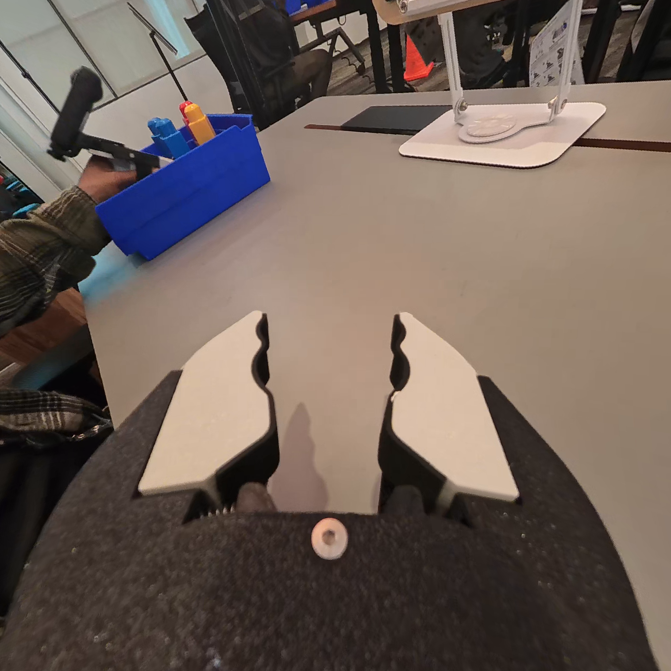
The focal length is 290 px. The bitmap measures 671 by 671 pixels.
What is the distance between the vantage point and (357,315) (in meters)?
0.284

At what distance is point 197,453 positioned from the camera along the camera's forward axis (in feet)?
0.216

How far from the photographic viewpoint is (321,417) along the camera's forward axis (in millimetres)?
228

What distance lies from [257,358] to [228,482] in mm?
41

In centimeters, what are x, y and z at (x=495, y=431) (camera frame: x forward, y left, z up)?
(7.4, -4.0, -2.4)

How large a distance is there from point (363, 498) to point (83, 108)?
0.608 m

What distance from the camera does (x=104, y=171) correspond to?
450mm

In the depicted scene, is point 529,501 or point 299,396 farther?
point 299,396

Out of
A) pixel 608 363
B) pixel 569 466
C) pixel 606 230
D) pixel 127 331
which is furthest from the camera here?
pixel 127 331

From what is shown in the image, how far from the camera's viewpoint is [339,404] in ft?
0.757

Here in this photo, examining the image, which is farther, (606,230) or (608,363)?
(606,230)

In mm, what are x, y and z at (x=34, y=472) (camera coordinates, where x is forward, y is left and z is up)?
(268, 279, -128)

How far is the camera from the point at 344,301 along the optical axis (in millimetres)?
300

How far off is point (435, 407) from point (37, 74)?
17.837 feet

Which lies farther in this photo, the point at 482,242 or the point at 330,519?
the point at 482,242

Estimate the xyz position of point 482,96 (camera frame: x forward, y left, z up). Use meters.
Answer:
(0.516, -0.256, 0.414)

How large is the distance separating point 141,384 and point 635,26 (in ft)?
4.689

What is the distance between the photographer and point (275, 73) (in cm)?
202.8

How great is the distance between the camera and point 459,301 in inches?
10.21

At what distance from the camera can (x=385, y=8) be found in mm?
389

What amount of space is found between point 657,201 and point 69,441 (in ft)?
2.030

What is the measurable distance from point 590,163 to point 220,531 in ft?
1.513

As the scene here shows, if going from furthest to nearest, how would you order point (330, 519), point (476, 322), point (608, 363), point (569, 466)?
point (476, 322) → point (608, 363) → point (569, 466) → point (330, 519)
